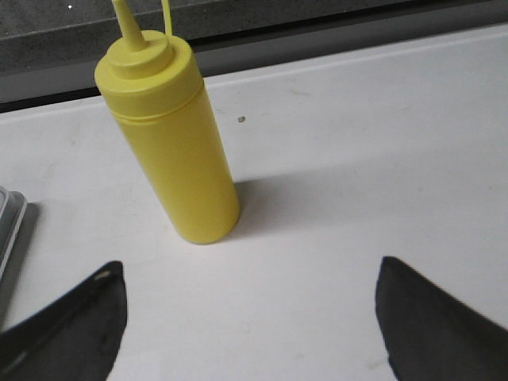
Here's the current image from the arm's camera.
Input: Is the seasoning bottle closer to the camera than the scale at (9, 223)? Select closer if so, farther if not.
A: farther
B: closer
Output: B
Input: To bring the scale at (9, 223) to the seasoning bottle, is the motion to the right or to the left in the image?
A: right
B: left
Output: A
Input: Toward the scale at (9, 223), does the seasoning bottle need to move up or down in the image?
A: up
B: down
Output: B
